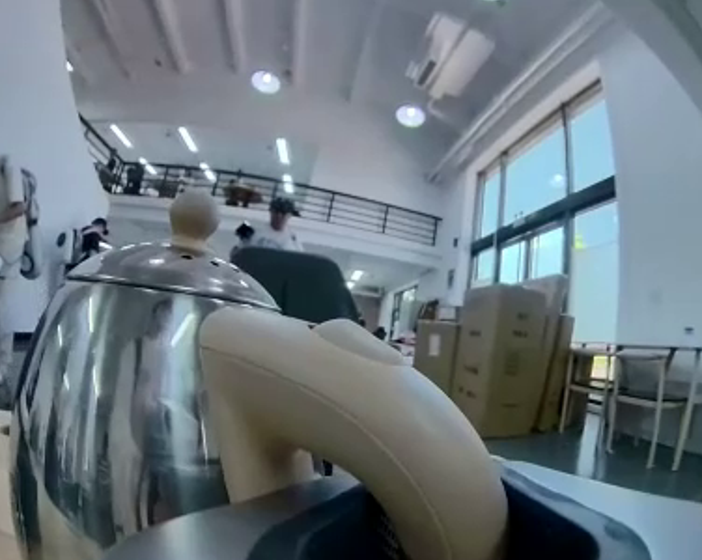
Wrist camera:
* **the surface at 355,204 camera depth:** 6508 mm.
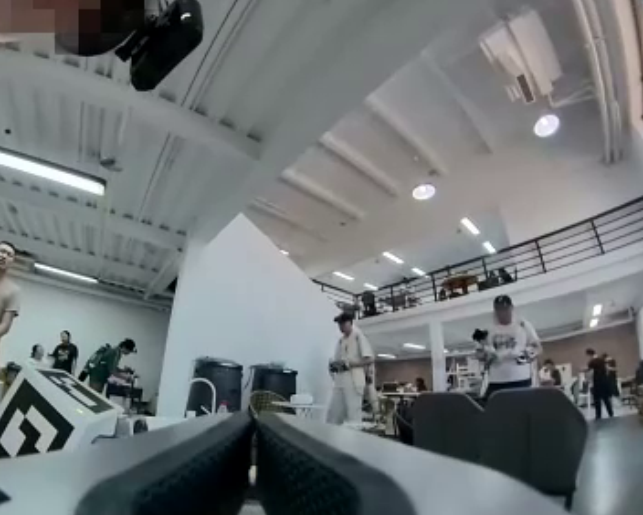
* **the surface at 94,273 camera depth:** 3860 mm.
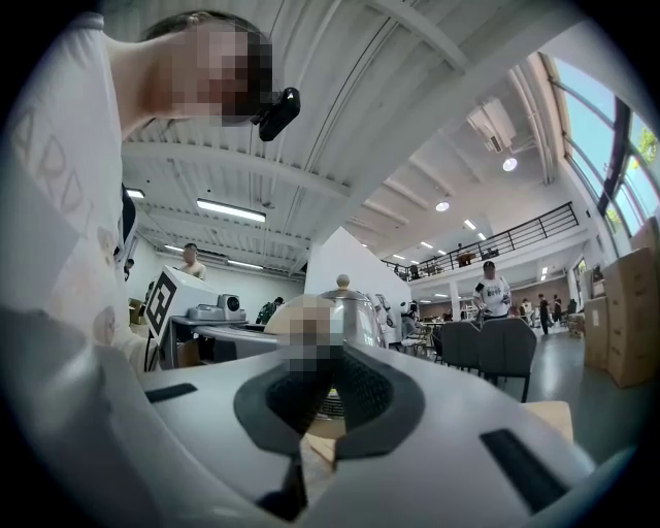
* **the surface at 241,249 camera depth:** 4507 mm.
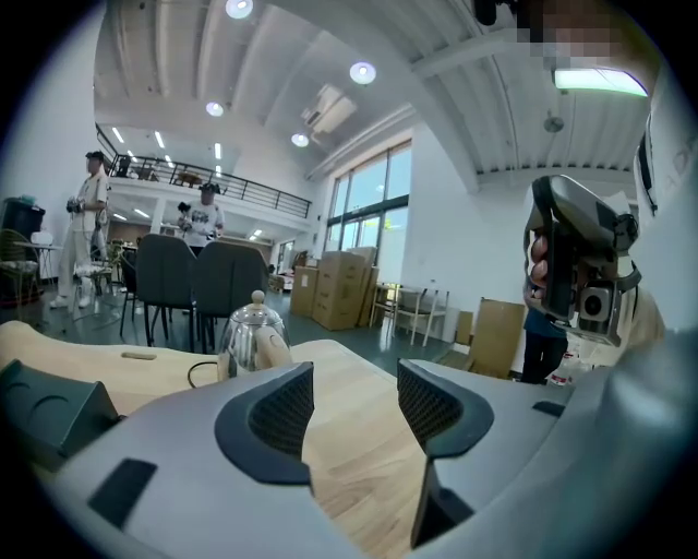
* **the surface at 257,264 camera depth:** 849 mm.
